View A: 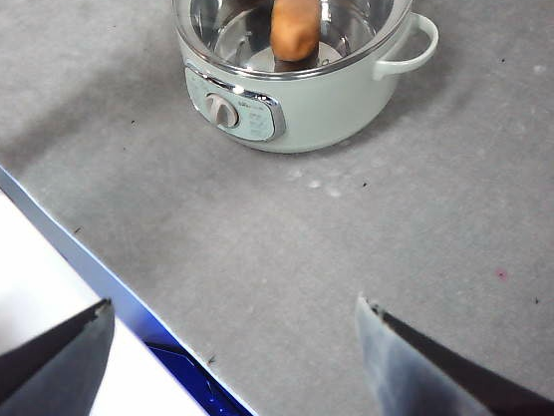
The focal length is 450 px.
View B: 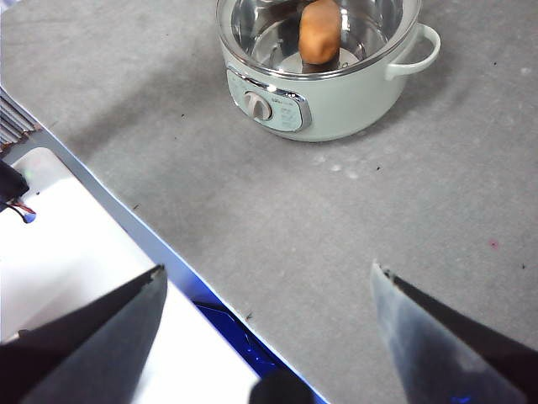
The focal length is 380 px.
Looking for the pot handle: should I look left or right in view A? right
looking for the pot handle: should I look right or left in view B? right
